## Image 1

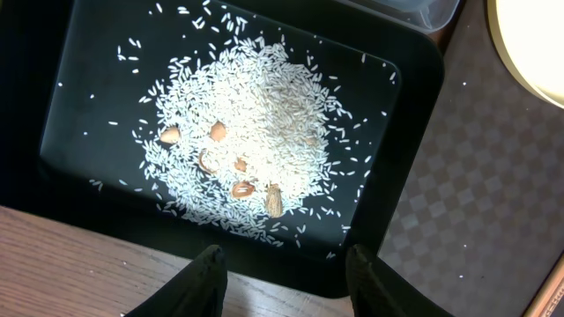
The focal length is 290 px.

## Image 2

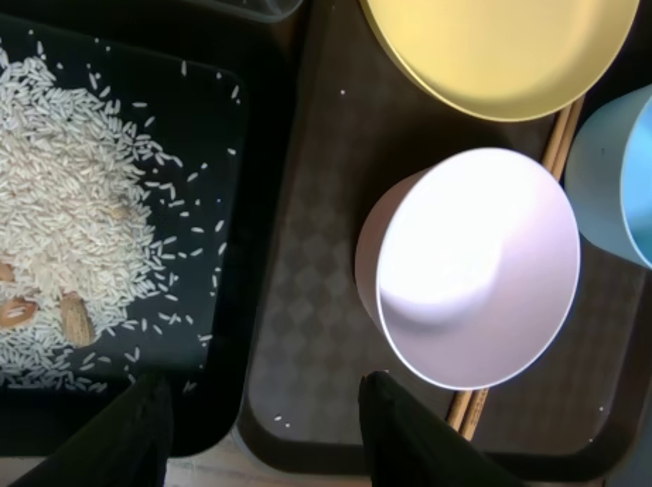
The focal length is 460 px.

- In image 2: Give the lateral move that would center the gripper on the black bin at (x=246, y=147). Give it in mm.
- Left 7 mm
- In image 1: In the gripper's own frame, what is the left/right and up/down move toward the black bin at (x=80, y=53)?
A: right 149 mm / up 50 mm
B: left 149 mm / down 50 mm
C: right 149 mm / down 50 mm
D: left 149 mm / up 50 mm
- D
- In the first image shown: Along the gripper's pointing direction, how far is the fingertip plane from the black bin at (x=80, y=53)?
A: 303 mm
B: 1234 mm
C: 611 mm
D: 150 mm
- D
